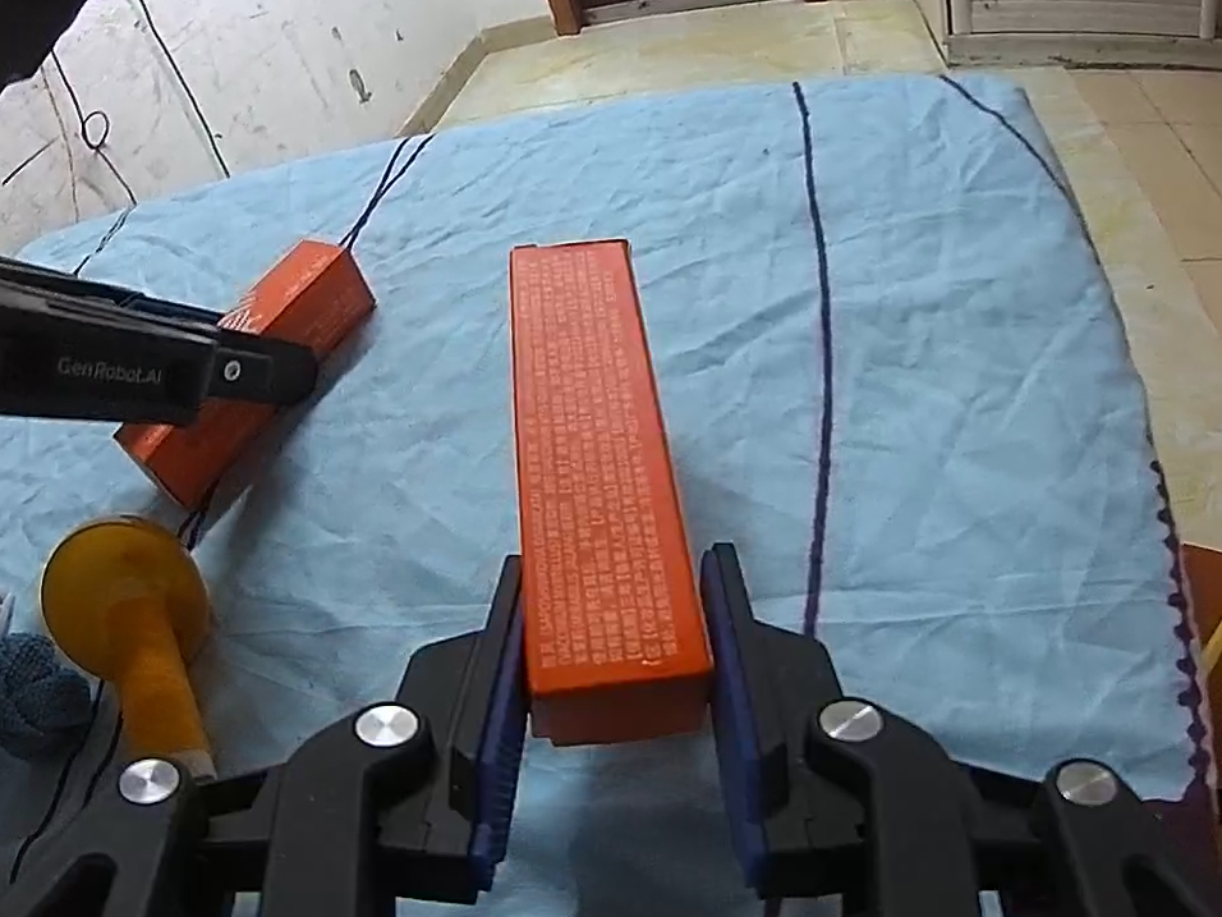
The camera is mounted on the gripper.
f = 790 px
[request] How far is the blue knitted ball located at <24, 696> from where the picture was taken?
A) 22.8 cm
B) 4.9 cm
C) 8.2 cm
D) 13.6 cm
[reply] D
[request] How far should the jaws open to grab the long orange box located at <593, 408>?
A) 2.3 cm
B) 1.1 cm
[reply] A
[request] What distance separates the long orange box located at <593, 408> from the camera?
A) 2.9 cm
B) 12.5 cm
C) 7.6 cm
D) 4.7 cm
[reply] B
